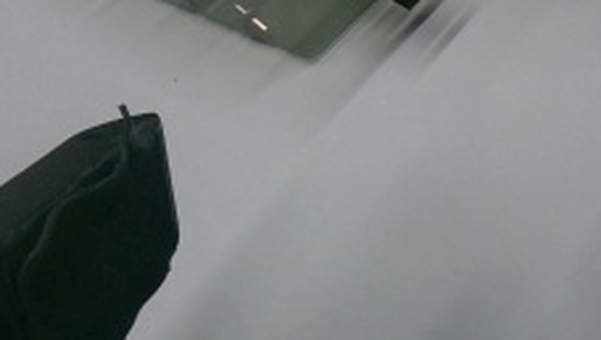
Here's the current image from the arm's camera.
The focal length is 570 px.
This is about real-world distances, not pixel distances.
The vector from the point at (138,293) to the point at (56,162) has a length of 21 mm.
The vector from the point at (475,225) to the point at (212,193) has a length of 81 mm.
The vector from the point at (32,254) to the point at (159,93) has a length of 157 mm.
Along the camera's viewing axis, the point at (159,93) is 220 mm out.
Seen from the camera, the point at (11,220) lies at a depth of 70 mm.
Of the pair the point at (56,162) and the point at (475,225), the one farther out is the point at (475,225).
